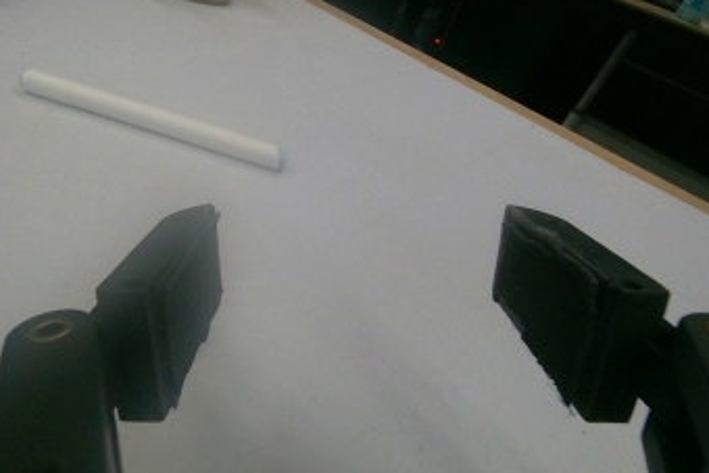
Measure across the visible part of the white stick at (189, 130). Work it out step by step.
Actual size: about 14.4 cm
Endpoints: (22, 78), (283, 160)
Size in pixels = sqrt((283 - 22)^2 + (160 - 78)^2) = 274 px
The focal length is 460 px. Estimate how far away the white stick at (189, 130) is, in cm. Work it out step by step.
Distance = focal length * actual size / size in pixels = 460 * 14.4 / 274 = 24.2 cm
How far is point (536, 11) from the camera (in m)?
1.55
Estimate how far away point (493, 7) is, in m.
1.73
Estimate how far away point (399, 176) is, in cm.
27.8
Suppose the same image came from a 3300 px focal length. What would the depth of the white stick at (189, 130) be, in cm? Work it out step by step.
Distance = focal length * actual size / size in pixels = 3300 * 14.4 / 274 = 173.4 cm
